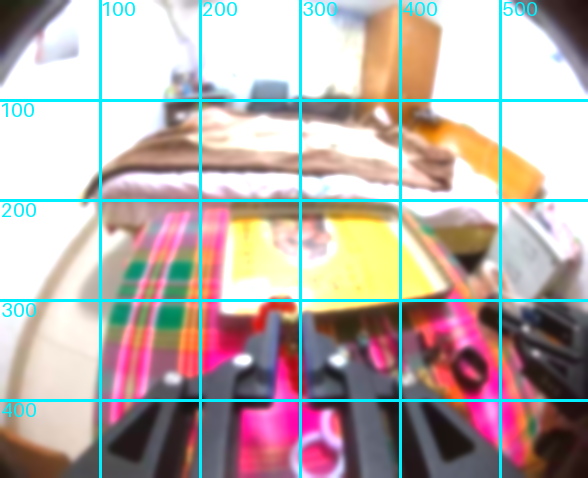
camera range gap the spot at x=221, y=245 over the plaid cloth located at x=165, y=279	6.5 centimeters
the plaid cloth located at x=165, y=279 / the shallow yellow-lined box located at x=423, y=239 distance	41.5 centimeters
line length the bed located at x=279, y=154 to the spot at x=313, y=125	99.4 centimeters
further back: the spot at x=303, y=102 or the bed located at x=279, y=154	the spot at x=303, y=102
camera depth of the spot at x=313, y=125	155.3 centimeters
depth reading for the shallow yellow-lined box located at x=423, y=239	35.0 centimeters
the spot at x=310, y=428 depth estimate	16.4 centimeters
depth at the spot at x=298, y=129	116.3 centimeters
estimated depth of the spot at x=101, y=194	53.5 centimeters
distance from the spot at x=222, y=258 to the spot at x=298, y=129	116.6 centimeters
